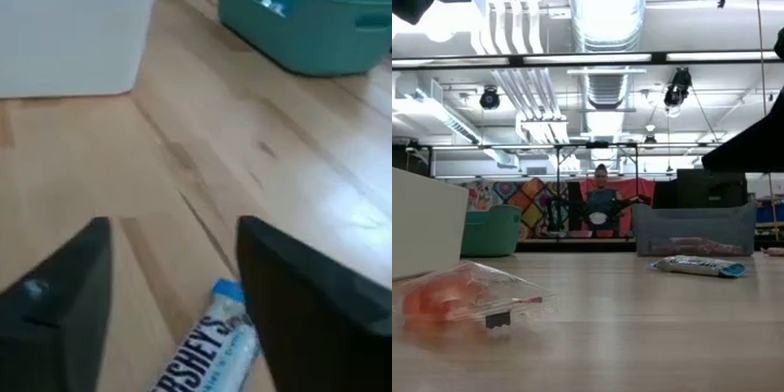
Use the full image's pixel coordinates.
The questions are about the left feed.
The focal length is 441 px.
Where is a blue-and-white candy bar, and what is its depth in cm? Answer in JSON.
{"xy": [204, 356], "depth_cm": 17.4}
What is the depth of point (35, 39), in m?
0.304
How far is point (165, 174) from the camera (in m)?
0.281
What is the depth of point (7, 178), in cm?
26.1
